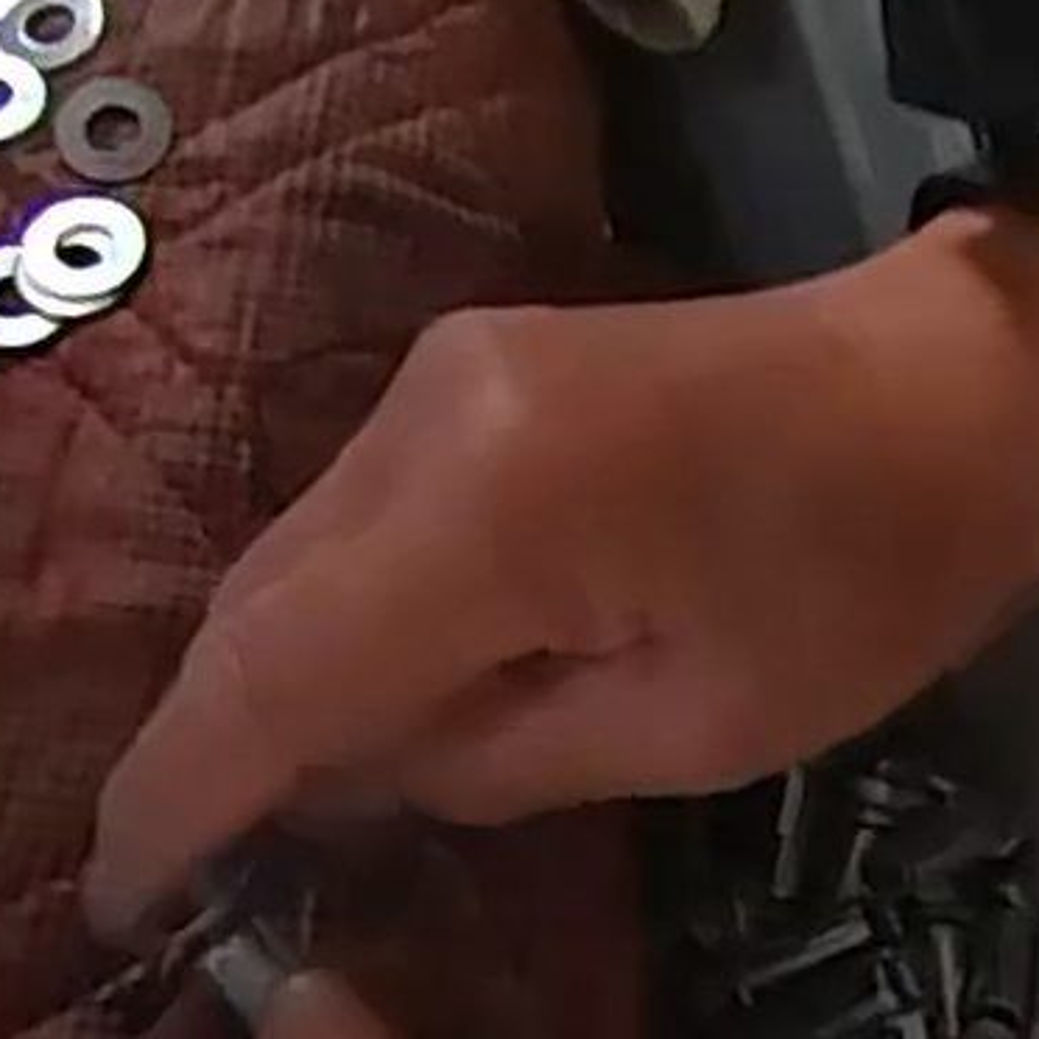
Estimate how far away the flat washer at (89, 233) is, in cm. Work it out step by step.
Opposite edges: (21, 244), (148, 244)
True size ≈ 2.2 cm
Apparent size = 148 - 21 = 127 px
Focal length ≈ 1960 px
Depth = focal length * true size / apparent size = 1960 * 2.2 / 127 = 34.0 cm
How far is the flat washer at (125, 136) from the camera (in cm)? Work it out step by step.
Opposite edges: (53, 130), (173, 130)
True size ≈ 2.2 cm
Apparent size = 173 - 53 = 120 px
Depth = focal length * true size / apparent size = 1960 * 2.2 / 120 = 35.9 cm
